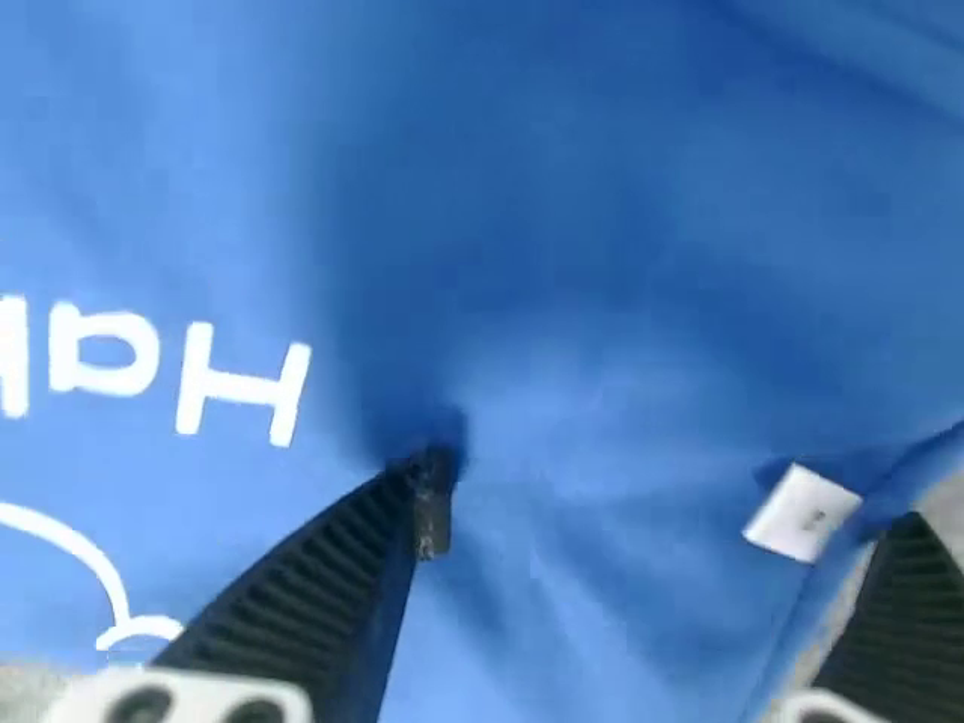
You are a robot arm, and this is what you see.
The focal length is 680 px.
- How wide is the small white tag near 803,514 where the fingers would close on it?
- 1.6 cm
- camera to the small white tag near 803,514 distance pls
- 13.9 cm
